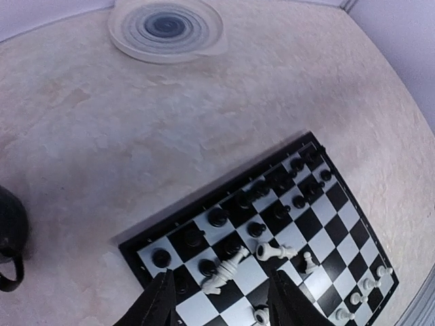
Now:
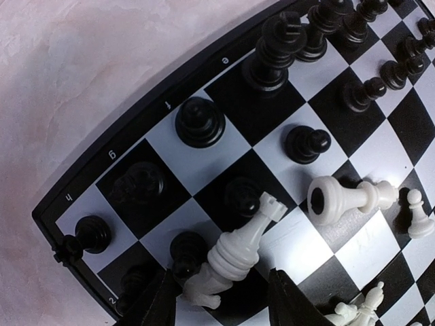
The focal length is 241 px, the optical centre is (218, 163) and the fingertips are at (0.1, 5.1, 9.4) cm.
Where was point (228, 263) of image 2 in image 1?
[228, 271]
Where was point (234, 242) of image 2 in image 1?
[229, 262]
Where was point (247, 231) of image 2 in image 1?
[234, 259]
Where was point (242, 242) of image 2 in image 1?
[233, 262]
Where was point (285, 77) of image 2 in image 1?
[250, 203]
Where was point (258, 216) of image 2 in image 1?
[239, 253]
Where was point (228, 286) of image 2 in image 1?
[225, 283]
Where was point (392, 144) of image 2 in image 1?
[296, 232]
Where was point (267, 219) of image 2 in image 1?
[242, 255]
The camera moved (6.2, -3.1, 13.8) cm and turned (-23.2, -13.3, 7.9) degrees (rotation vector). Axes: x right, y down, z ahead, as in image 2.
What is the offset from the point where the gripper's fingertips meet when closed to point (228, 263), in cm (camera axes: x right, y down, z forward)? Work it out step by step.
Match in image 1: (228, 271)
Lens distortion: too large to triangulate
Estimated depth ≈ 8.4 cm
Right of the camera ≈ 0.4 cm
Down from the camera ≈ 3.7 cm
From the fingertips = (right, down, depth) - fingertips = (0.4, 3.7, 8.4) - (0.1, 5.1, 9.4) = (0.3, -1.4, -1.0) cm
Between the fingers? maybe
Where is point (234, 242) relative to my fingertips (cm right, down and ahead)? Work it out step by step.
Match in image 1: (229, 262)
Lens distortion: too large to triangulate
Estimated depth ≈ 8.4 cm
Right of the camera = (x - centre x) * depth / focal length = (234 - 218) * 8.4 / 241 = 0.6 cm
Down from the camera = (y - centre y) * depth / focal length = (242 - 163) * 8.4 / 241 = 2.8 cm
From the fingertips = (right, down, depth) - fingertips = (0.6, 2.8, 8.4) - (0.1, 5.1, 9.4) = (0.5, -2.3, -1.0) cm
Between the fingers? no
